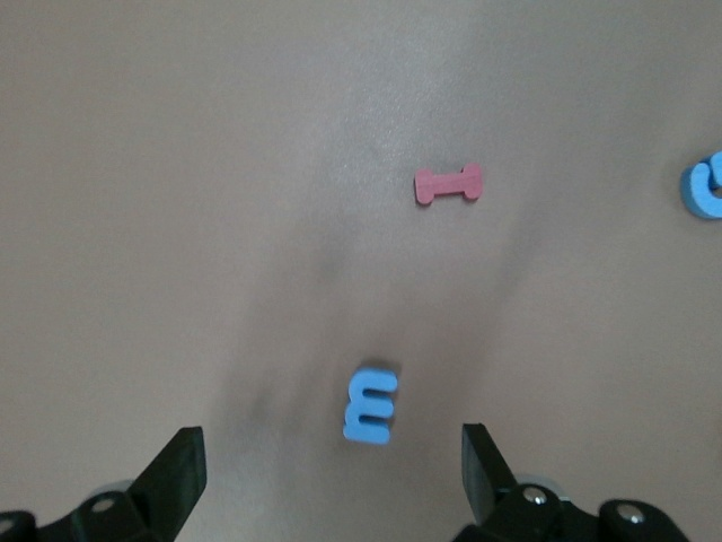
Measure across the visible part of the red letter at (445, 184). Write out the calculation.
Actual span ~ 3.3 cm
Opposite edges: (414, 187), (481, 181)
Span in the image = sqrt((481 - 414)**2 + (187 - 181)**2) = 67 px
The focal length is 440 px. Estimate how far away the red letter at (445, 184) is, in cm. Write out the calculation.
Depth = focal length * actual span / span in the image = 440 * 3.3 / 67 = 21.7 cm
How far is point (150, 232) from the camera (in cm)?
22.3
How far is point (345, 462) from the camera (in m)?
0.231
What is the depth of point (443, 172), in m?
0.219
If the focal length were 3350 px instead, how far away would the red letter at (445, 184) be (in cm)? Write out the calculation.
Depth = focal length * actual span / span in the image = 3350 * 3.3 / 67 = 165.0 cm
